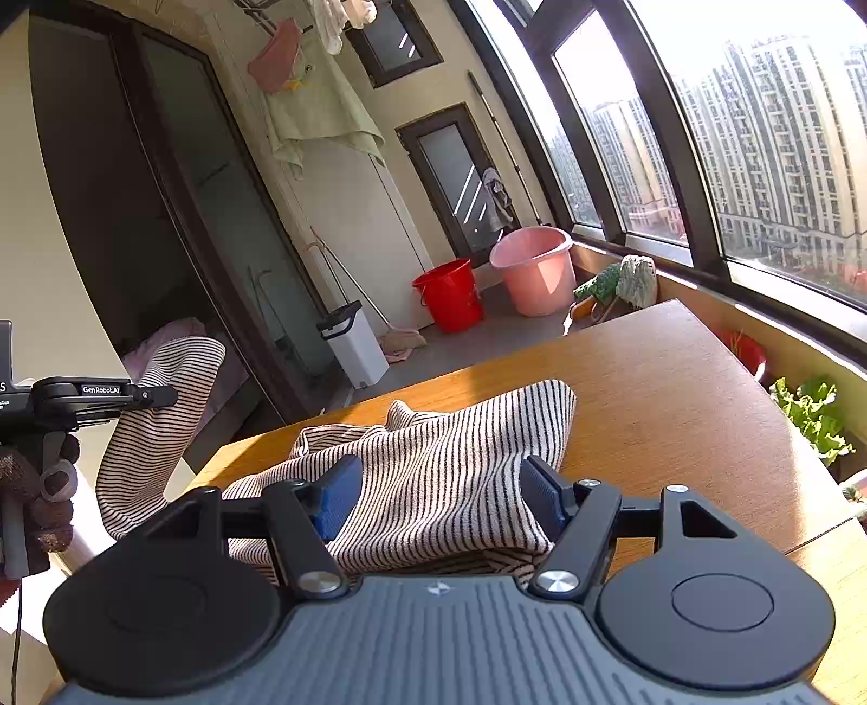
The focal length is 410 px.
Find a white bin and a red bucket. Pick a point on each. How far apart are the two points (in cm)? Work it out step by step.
White bin: pixel (347, 331), depth ≈ 189.5 cm
Red bucket: pixel (450, 294), depth ≈ 207.1 cm
Difference in the image plane ≈ 53.3 cm
Depth difference = 207.1 − 189.5 = 17.6 cm
Distance = √(difference in the image plane² + depth difference²) = √(53.3² + 17.6²) = 56.1 cm
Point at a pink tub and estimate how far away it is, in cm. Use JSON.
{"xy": [549, 292], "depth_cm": 180.4}
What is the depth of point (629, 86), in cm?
94.7
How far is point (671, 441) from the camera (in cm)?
19.4
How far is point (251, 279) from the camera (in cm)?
198.1
